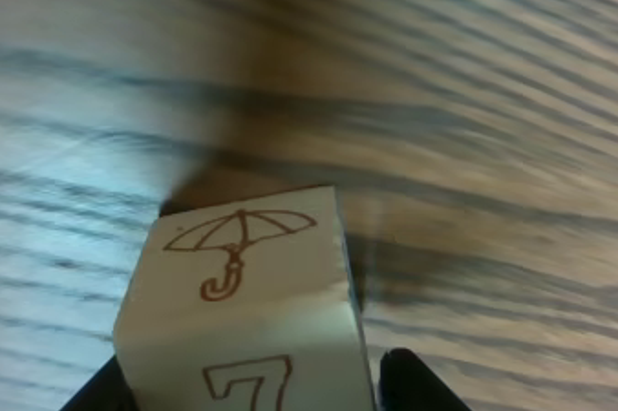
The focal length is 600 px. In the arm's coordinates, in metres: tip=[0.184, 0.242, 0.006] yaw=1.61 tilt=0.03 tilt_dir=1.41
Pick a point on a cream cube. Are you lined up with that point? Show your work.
Cream cube: pixel (249, 326)
Going straight down, the gripper lands at: (282, 377)
Error right in the picture: about -0.004 m
Error up in the picture: about 0.021 m
Picture right, in the arm's axes = (cos(yaw), sin(yaw)) = (cos(1.61), sin(1.61)) = (-0.039, 0.999)
Picture up, in the arm's axes = (-sin(yaw), cos(yaw)) = (-0.999, -0.039)
Move = error right * picture right + error up * picture up = -0.004 * (-0.039, 0.999) + 0.021 * (-0.999, -0.039) = (-0.021, -0.005) m
Target = tip + move = (0.184, 0.242) + (-0.021, -0.005) = (0.163, 0.237) m
Distance to move = sqrt((-0.021)^2 + (-0.005)^2) = 0.022 m
Lined up (within 0.02 m)? 0.022 >= 0.02, so no
